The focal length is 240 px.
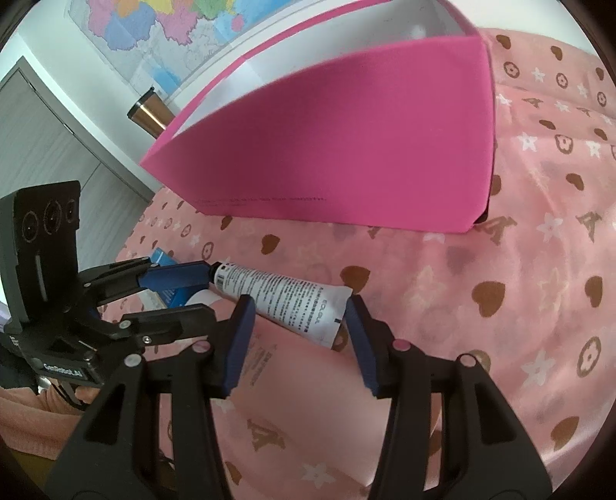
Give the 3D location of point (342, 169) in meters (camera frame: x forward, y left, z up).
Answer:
(0.107, -0.020, 0.034)

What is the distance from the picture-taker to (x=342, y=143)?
9.1 cm

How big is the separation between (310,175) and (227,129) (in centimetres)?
5.0

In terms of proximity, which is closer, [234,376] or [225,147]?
[234,376]

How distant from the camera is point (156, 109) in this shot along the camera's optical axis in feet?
1.237

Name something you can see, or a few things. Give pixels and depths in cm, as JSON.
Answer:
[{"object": "pink flat packet", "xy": [308, 385], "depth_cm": 9.4}, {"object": "copper tumbler", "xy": [148, 115], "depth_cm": 37.4}, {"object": "pink box", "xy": [347, 154], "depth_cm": 9.7}]

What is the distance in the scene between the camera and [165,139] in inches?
8.81

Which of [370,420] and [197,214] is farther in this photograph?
[197,214]

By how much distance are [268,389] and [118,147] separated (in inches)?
59.93

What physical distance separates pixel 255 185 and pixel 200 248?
0.121 meters

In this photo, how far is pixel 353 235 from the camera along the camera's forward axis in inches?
5.91

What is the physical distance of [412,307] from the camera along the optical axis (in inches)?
4.19

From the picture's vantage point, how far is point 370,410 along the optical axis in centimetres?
8.0

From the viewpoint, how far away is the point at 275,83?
0.241 ft

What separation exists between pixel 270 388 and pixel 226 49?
486mm

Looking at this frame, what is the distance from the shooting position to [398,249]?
5.05 inches

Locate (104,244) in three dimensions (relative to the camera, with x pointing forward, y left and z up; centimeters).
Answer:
(105.8, 114.8, -1.7)

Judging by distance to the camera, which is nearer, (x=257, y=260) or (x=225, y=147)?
(x=225, y=147)
